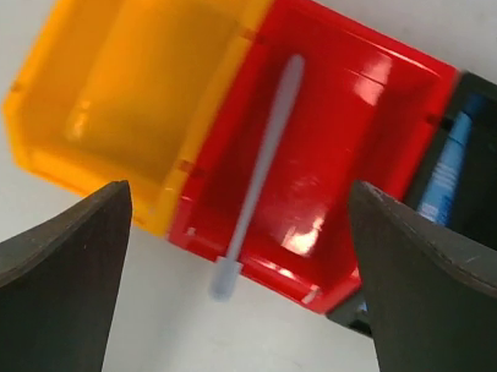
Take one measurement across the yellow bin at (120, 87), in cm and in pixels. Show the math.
True size ≈ 11.8 cm
Edge pixels: (42, 30), (217, 110)
Apparent size = √((217 − 42)² + (110 − 30)²) = 192 px
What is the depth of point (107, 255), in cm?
12.2
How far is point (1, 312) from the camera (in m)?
0.070
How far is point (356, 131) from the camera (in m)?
0.359
